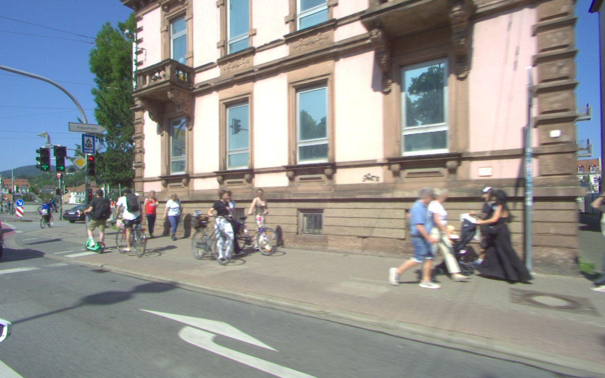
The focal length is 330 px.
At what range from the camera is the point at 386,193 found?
8398 mm

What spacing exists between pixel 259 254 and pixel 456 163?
532 centimetres

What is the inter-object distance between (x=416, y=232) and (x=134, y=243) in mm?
7292

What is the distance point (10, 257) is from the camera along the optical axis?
8.17 meters

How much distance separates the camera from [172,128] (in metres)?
13.7

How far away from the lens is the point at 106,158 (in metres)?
18.5

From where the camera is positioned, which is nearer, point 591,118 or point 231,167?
point 231,167

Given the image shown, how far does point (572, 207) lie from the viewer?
6.48m

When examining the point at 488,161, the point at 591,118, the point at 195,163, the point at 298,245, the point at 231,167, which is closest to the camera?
the point at 488,161

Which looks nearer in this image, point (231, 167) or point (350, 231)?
point (350, 231)

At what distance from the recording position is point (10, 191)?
35820 mm

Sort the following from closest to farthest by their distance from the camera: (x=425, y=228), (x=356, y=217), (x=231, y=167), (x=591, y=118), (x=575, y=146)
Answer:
(x=425, y=228) < (x=575, y=146) < (x=356, y=217) < (x=231, y=167) < (x=591, y=118)

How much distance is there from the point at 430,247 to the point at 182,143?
47.7ft

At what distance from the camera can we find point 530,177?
637cm

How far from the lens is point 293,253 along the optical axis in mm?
8838

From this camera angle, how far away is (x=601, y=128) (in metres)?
22.0

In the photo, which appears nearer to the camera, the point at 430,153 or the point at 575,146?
the point at 575,146

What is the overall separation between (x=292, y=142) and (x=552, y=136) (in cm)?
644

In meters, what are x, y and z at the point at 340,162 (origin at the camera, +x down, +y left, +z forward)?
(-0.72, -1.08, 9.31)

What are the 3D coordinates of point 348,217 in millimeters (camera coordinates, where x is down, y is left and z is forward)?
(754, -1278, 9051)

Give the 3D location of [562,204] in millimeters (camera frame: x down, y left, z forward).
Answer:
(303, -5192, 6556)

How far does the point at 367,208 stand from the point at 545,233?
387 cm

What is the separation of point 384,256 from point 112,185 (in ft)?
59.7
